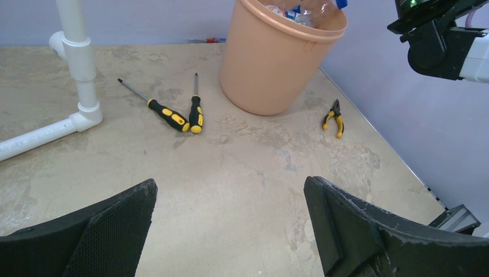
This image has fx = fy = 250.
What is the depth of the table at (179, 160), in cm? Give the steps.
Physical size ≈ 85.7 cm
Endpoints: (6, 160), (401, 160)
Apparent size = 401 - 6 = 395 px
Distance = focal length · physical size / apparent size = 250 · 85.7 / 395 = 54.2 cm
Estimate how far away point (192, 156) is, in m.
0.490
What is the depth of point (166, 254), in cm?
37.3
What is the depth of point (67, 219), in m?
0.083
